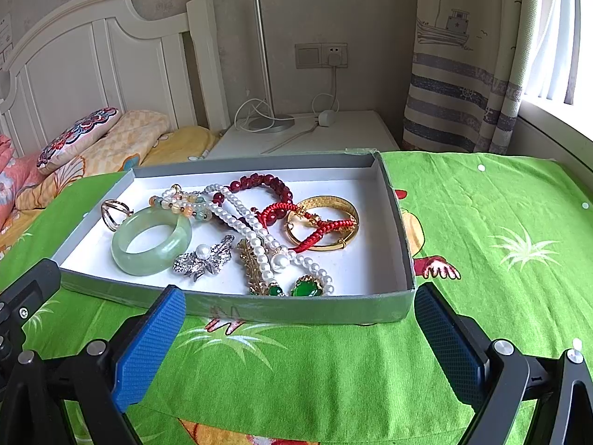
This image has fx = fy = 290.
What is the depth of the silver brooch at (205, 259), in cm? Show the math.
True size ≈ 2.3 cm
Opposite edges: (200, 244), (211, 274)
Size in pixels = √((211 - 200)² + (274 - 244)²) = 32 px
Depth = focal length × true size / size in pixels = 290 × 2.3 / 32 = 20.8 cm
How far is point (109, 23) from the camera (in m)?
0.726
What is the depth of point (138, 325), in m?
0.074
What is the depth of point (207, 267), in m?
0.198
